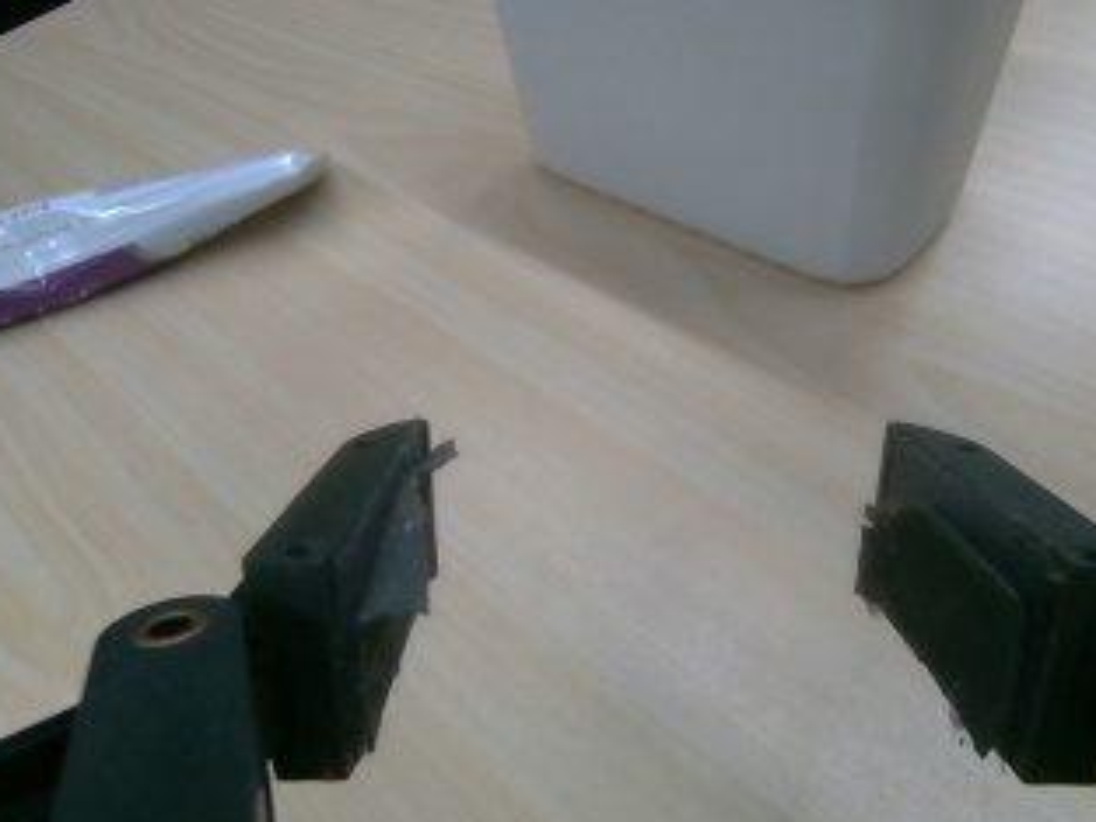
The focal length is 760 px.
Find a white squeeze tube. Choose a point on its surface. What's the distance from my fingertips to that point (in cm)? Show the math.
Where the fingertips would meet: pixel (643, 463), depth ≈ 11.2 cm
White squeeze tube: pixel (19, 264), depth ≈ 26.1 cm
Forward = object depth − fingertip depth = 26.1 − 11.2 = 14.9 cm
Right of the fingertips ≈ -20.4 cm
Down from the fingertips ≈ -6.0 cm
Distance = √(forward² + right² + down²) = √(14.9² + (-20.4)² + (-6.0)²) = 26.0 cm
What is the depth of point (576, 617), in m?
0.174
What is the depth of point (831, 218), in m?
0.204
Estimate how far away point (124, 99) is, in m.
0.363
